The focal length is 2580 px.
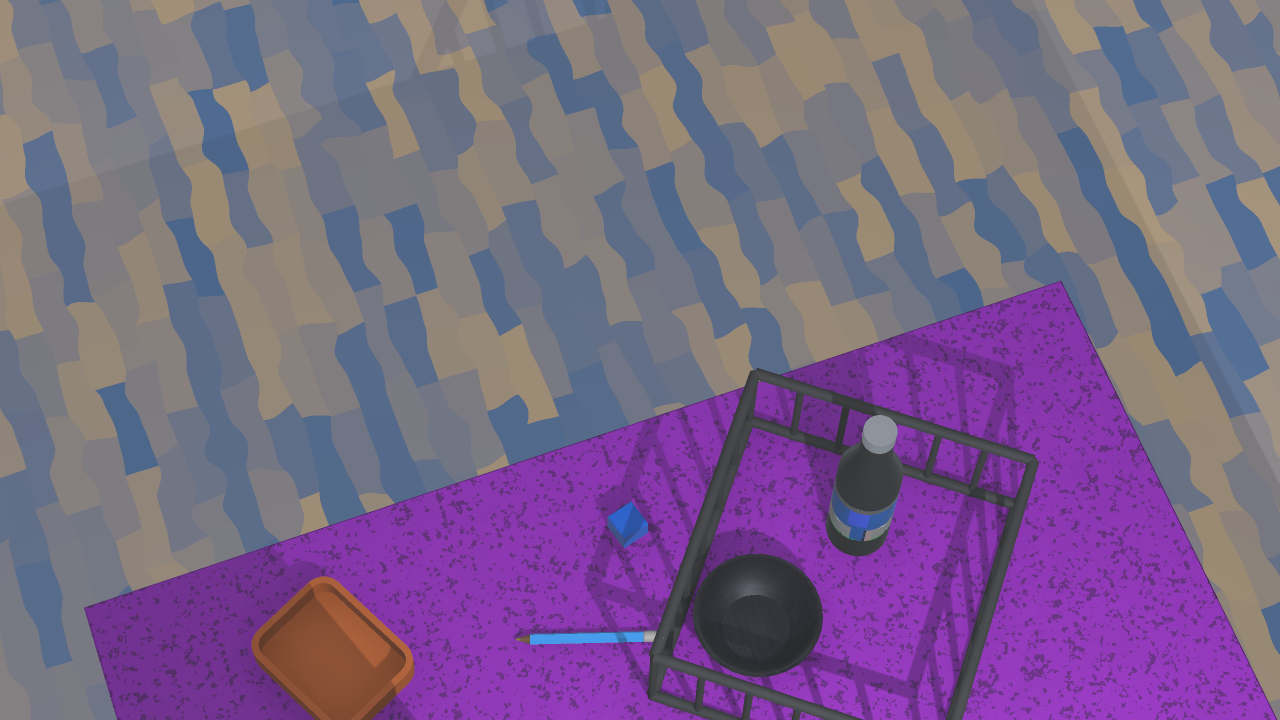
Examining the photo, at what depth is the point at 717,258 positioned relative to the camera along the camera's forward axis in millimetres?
3409

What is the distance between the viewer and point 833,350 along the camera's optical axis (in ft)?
11.002

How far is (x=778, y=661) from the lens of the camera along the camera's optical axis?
2.407m

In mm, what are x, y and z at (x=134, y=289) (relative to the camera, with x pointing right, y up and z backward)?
(-662, 92, -3378)

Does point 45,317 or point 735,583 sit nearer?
point 735,583

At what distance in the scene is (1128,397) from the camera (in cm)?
333.0

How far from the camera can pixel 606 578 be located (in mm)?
2452

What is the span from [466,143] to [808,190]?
18.29 inches

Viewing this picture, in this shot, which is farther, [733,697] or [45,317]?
[45,317]

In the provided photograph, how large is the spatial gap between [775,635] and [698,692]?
0.126m

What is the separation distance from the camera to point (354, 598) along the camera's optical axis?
241.2cm

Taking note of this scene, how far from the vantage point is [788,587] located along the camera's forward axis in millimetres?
2433

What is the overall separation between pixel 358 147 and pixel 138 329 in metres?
0.387

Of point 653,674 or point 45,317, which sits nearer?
point 653,674

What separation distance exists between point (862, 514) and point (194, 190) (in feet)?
4.551

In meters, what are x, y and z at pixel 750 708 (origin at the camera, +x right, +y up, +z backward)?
(0.100, -0.315, -2.331)

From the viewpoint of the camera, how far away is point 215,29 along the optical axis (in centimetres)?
354.9

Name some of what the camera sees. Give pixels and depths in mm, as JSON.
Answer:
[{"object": "block", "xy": [627, 524], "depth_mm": 2446}, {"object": "pencil", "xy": [589, 637], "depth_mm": 2417}]
